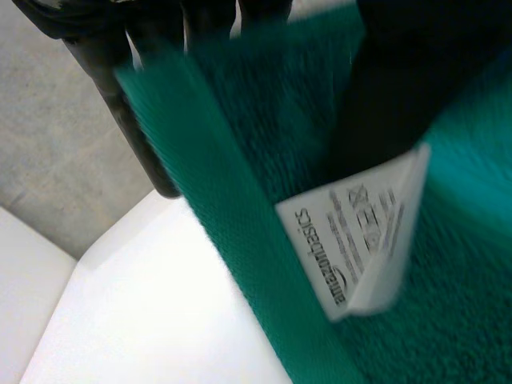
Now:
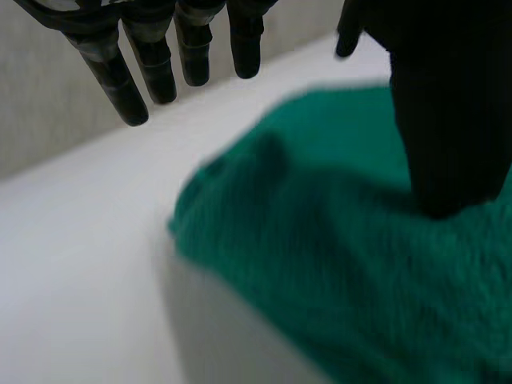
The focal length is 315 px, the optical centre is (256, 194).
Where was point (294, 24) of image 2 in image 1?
out of view
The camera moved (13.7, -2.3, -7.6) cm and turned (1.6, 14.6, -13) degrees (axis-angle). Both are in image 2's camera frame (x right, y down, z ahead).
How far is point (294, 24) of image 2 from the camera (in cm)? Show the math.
Match in image 1: out of view, so can't triangulate
Estimated depth ≈ 69.7 cm
